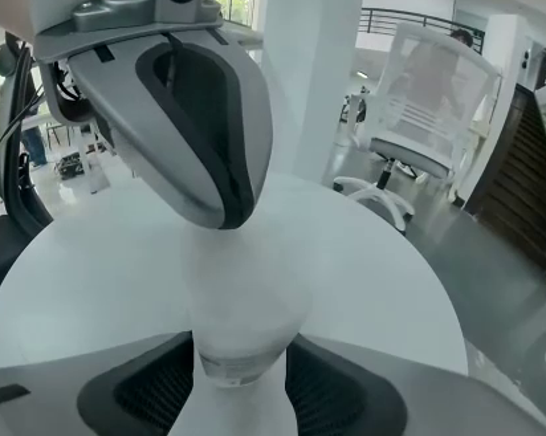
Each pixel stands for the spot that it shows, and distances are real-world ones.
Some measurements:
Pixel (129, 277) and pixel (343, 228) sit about 26 cm from each other.
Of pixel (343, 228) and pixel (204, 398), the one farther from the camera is pixel (343, 228).
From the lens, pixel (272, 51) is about 55 cm away.
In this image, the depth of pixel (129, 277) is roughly 16 cm.
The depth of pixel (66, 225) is 18 cm.
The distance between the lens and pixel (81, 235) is 18 cm.
